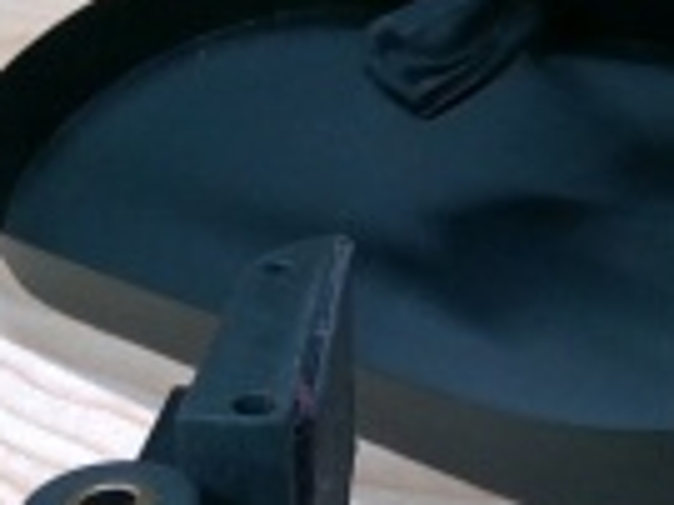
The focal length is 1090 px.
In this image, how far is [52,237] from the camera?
32.9cm

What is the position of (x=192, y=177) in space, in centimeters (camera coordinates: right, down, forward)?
(-4.2, -2.2, 33.2)

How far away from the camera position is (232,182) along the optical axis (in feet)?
1.06

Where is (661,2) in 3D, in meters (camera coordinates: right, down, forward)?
(0.090, -0.069, 0.296)

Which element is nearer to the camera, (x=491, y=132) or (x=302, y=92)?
(x=491, y=132)

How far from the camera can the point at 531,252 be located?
0.856 ft

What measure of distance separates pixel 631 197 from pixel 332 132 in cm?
9.9

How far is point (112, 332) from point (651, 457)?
0.505 ft

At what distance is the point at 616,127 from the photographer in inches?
11.32

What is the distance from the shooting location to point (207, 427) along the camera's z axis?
0.07 m

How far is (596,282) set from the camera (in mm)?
247

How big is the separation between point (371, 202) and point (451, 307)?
50mm

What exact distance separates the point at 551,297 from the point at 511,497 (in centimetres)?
5.5

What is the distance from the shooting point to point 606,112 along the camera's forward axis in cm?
29.4

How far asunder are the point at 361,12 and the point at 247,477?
314 millimetres

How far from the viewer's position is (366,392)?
0.22 m

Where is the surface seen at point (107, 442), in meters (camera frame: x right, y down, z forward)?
(-0.053, 0.045, 0.259)

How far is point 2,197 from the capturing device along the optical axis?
0.35 meters

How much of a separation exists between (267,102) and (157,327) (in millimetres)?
111
